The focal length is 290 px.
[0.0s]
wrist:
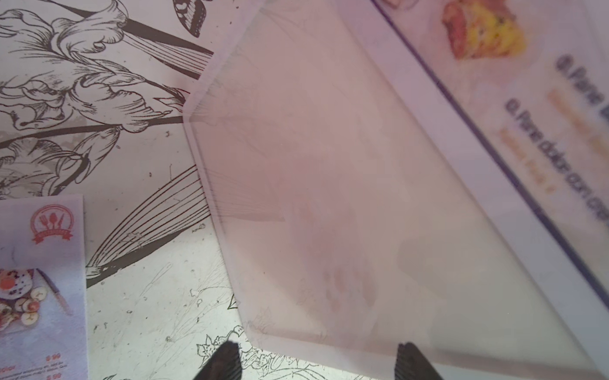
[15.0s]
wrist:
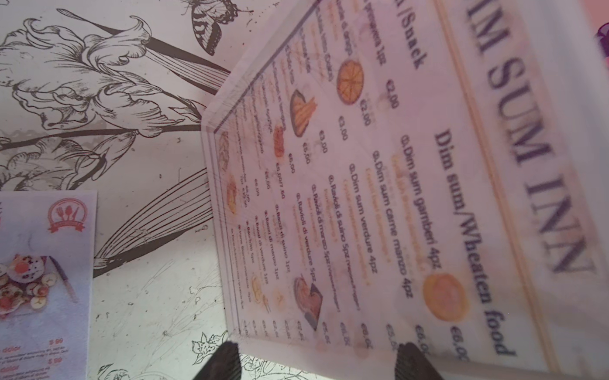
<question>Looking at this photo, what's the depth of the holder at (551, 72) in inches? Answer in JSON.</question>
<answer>{"answer_in": 2.6}</answer>
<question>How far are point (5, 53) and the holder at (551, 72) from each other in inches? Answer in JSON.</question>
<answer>{"answer_in": 12.0}</answer>
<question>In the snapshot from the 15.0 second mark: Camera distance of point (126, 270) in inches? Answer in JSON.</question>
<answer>{"answer_in": 8.1}</answer>
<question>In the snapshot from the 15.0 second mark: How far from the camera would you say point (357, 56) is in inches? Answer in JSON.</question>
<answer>{"answer_in": 4.5}</answer>
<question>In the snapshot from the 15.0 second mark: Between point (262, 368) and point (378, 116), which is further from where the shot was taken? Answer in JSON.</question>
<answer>{"answer": "point (262, 368)"}</answer>
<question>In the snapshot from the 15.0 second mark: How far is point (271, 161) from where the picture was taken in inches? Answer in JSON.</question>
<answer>{"answer_in": 6.5}</answer>
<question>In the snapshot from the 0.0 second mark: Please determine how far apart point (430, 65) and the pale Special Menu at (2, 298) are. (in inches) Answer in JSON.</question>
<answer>{"answer_in": 9.5}</answer>
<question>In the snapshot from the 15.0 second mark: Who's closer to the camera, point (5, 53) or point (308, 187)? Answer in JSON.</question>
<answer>{"answer": "point (308, 187)"}</answer>
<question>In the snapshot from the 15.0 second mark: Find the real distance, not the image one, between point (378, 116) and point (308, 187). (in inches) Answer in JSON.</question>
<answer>{"answer_in": 1.9}</answer>
